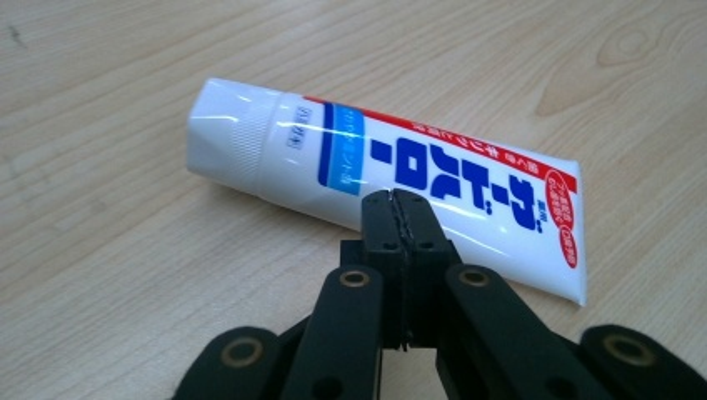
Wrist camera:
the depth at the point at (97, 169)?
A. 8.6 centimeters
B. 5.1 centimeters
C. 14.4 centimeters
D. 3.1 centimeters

C

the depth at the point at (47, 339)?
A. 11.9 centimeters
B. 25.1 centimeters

A

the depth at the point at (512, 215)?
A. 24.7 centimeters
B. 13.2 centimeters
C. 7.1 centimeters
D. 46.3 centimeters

B

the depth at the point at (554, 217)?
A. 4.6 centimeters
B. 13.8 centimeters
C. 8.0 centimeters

B

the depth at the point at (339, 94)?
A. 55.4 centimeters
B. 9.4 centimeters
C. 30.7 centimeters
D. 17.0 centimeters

D

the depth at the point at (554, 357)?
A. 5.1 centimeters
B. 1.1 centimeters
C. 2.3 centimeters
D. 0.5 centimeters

A

